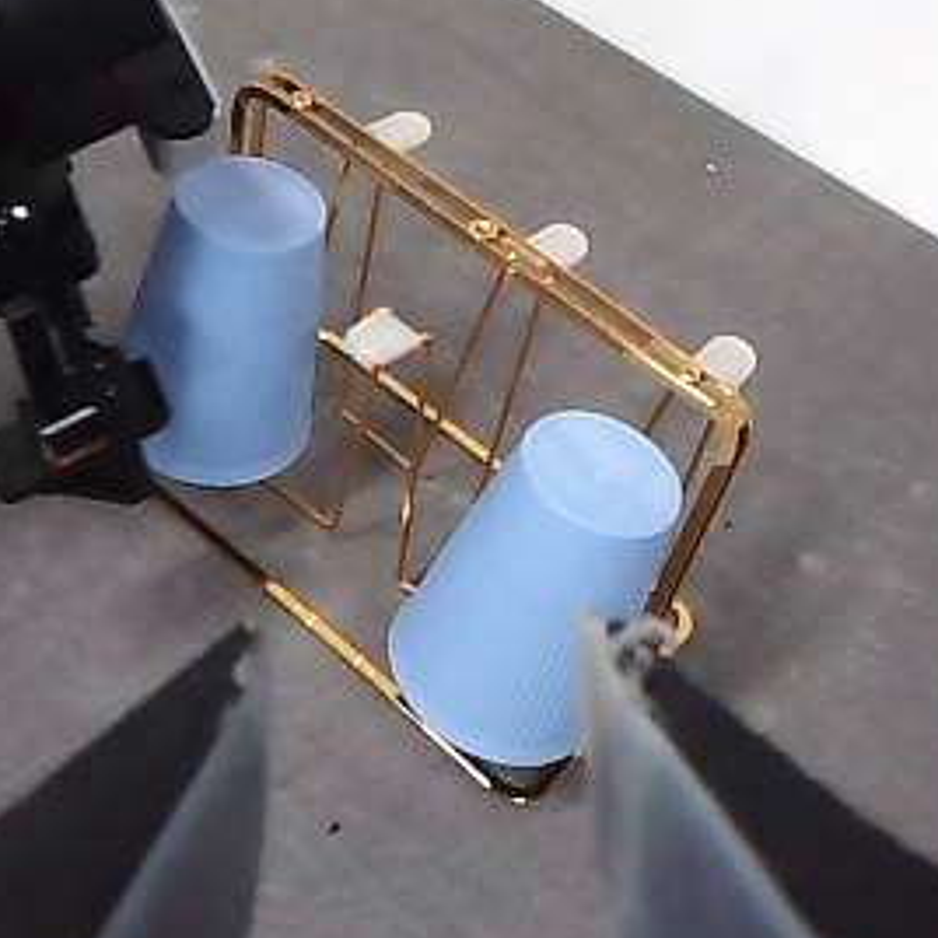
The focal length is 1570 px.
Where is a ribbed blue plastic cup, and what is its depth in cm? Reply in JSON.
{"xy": [561, 540], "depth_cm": 49.3}
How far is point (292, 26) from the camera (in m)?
0.897
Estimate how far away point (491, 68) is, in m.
0.913
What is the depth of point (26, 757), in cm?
55.2
